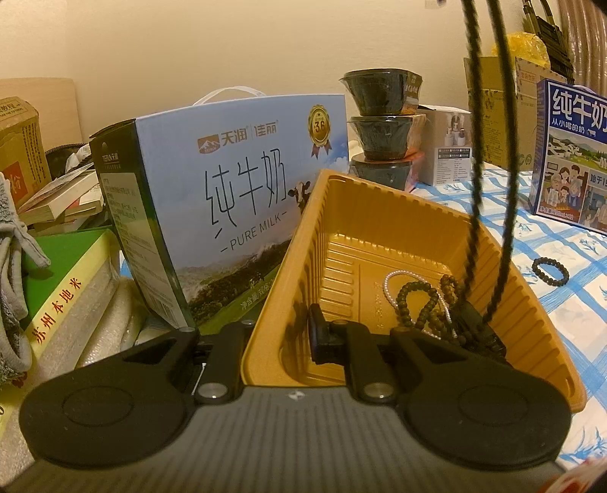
In this photo, does the surface at (339, 391) lie less than 10 centimetres from the point the shot was taken from? (Y/N)
Y

In this photo, does the surface at (268, 14) lie less than 30 centimetres from the point the shot was taken from? (Y/N)
N

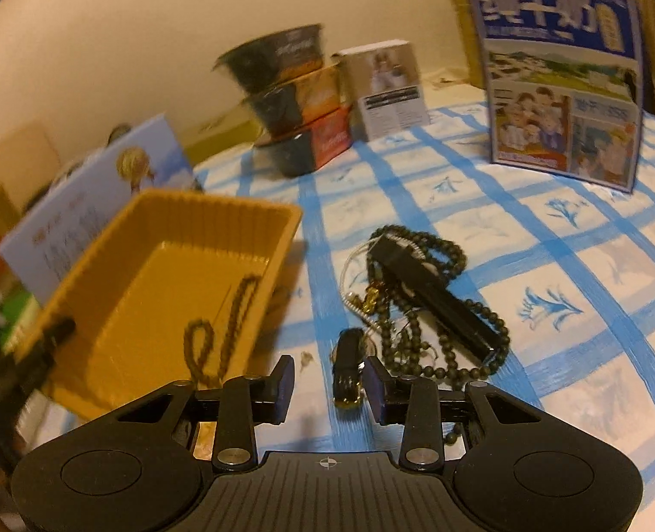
In this photo, does the surface at (216, 161) lie less than 130 centimetres from the point the shot was taken from? (Y/N)
Y

In this photo, does the surface at (296, 144) lie less than 110 centimetres from the point the shot was taken from? (Y/N)
Y

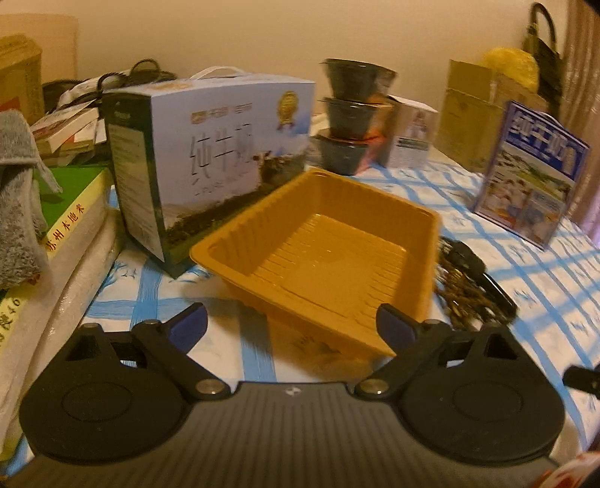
In this photo, does the surface at (401, 250) lie less than 50 centimetres from the point the shot was taken from? (Y/N)
Y

In this photo, does the surface at (430, 25) lie less than 200 centimetres from the point the shot was taken from? (Y/N)
Y

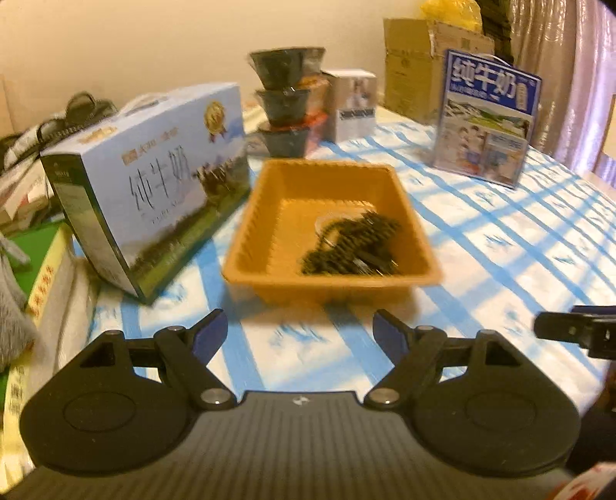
In this photo, does the surface at (371, 365) lie less than 60 centimetres from the point the shot was taken from? (Y/N)
Y

In this photo, does the surface at (412, 302) lie less than 60 centimetres from the point the shot was taken from? (Y/N)
Y

